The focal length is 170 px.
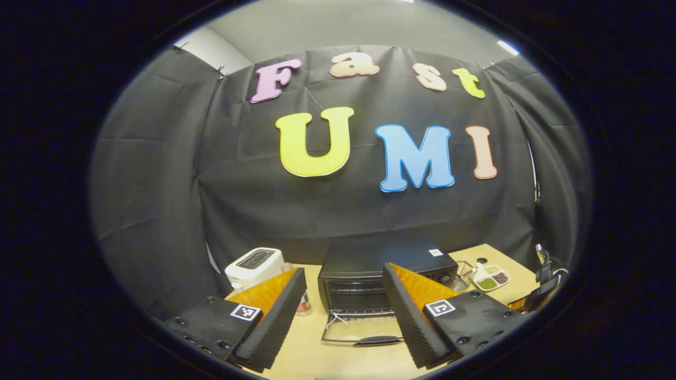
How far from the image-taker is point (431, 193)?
65.6cm

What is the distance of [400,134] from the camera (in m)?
0.640

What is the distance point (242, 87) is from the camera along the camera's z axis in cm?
67.3

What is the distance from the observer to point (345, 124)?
2.150 ft

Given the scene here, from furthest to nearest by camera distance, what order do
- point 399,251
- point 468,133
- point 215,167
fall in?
1. point 215,167
2. point 468,133
3. point 399,251

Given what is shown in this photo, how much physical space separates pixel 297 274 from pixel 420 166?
0.687 metres

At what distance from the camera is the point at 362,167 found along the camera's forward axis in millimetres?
670

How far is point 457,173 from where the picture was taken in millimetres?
635

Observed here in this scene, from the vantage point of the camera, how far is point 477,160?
0.614m

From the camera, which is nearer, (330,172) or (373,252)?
(373,252)

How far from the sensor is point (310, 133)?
26.93 inches

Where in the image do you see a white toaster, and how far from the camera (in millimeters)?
(254, 266), 436 millimeters

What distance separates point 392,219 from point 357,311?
1.453 feet

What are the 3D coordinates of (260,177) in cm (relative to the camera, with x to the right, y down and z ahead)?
(-35.1, -8.6, 70.0)

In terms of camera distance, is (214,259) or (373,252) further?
(214,259)

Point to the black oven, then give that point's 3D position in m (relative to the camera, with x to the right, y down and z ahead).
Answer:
(376, 273), at (0.090, 0.211, 0.348)

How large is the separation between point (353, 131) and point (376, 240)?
0.498 metres

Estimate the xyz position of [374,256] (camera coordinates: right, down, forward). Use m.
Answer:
(0.101, 0.201, 0.438)

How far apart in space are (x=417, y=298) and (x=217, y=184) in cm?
93.9
